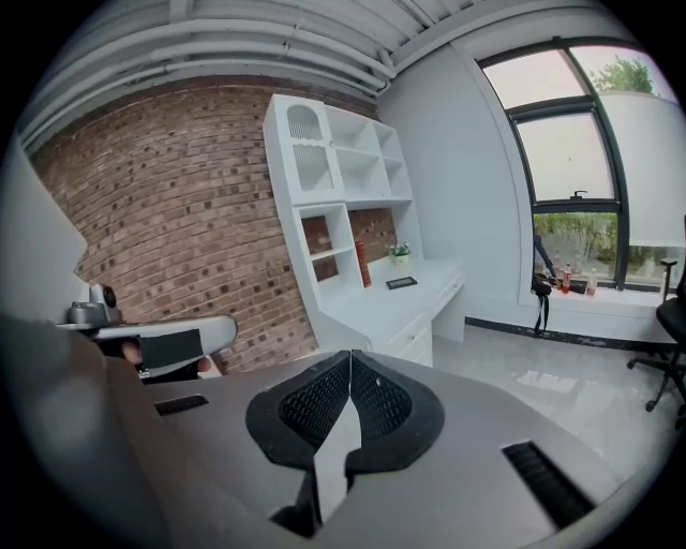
> Compare the depth of the spot at (242, 261) and the spot at (437, 210); which is closer to the camera?
The spot at (242, 261)
> How much farther away does the spot at (444, 346) sit than the spot at (243, 137) in mm?
517 millimeters
> Give me the depth of the spot at (406, 332). (in mm)
599 millimeters
